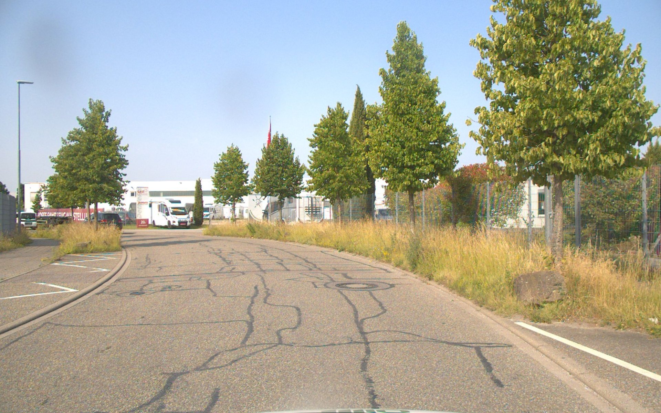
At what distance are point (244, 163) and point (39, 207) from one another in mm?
42034

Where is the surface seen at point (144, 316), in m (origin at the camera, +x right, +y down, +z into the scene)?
(-2.70, 1.53, 7.85)

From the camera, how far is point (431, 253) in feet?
40.6

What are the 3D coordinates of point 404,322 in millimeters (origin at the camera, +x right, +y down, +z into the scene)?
(912, 1523, 7454)

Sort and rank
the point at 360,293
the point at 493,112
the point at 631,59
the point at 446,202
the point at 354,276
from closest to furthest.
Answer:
the point at 631,59, the point at 493,112, the point at 360,293, the point at 354,276, the point at 446,202

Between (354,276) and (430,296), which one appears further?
(354,276)

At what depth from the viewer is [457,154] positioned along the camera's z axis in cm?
1585

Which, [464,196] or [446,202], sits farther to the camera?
[446,202]

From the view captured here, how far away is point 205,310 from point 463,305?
3965mm

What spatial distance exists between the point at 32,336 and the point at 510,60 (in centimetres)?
792

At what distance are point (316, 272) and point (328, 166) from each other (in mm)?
10714

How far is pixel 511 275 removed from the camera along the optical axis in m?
8.77

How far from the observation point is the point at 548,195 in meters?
14.4

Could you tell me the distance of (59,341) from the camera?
6.71 m

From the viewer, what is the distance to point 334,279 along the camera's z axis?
11.7m

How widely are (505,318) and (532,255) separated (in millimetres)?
2139

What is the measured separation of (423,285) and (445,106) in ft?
23.6

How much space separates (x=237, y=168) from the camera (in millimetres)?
37371

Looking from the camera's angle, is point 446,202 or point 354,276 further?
point 446,202

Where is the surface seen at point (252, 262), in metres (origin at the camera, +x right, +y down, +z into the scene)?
(-2.32, 1.58, 15.51)

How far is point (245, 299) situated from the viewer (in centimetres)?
921

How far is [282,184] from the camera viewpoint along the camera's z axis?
100 ft

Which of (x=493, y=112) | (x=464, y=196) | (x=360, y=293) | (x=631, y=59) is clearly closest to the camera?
(x=631, y=59)
